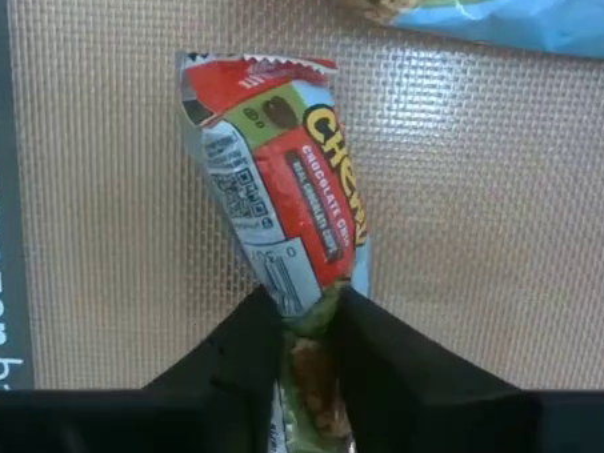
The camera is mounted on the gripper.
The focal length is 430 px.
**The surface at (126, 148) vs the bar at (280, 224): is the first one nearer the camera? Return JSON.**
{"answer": false}

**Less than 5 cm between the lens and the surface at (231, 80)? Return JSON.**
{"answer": false}

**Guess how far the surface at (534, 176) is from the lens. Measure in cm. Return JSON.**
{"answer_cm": 11.9}

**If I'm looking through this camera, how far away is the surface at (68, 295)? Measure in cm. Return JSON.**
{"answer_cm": 11.4}

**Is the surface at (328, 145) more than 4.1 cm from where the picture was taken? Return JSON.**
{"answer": true}

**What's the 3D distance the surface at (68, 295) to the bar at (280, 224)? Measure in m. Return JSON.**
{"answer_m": 0.070}

